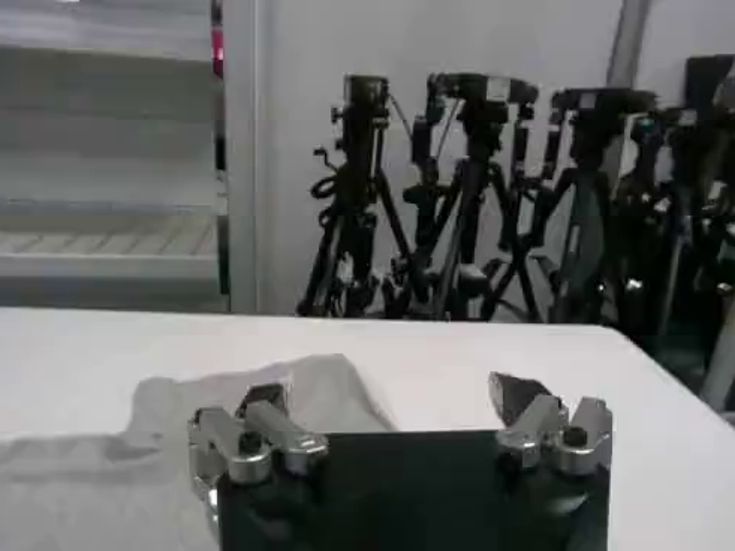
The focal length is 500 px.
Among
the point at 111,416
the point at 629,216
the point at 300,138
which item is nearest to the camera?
the point at 111,416

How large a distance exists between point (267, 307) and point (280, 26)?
2.539 ft

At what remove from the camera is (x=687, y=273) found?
1124 millimetres

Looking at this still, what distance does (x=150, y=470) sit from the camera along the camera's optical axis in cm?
31.9

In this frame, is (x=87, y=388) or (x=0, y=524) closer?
(x=0, y=524)

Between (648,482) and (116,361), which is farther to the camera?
(116,361)

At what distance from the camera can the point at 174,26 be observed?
1.150 metres

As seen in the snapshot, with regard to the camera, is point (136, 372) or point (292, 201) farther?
point (292, 201)

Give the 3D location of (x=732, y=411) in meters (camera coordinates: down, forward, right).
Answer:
(0.373, 1.313, 1.008)

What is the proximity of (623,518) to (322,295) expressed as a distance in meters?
0.823

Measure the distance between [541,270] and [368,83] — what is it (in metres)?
0.688

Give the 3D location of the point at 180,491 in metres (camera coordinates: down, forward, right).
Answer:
(0.132, 0.303, -0.114)

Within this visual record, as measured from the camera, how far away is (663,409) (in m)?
0.413

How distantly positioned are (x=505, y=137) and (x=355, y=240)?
1.778 feet

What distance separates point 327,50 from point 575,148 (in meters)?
0.704

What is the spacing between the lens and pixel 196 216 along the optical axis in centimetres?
116.8

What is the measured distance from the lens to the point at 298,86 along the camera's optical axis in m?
1.342

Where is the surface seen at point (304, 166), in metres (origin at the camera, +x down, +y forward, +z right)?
(-0.303, 1.404, -0.175)

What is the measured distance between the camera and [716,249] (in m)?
1.063

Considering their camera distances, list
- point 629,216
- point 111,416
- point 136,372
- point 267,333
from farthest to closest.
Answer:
point 629,216
point 267,333
point 136,372
point 111,416

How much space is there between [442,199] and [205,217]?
546 mm

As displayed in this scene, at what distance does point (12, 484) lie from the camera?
11.87 inches

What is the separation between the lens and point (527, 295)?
1.226 m
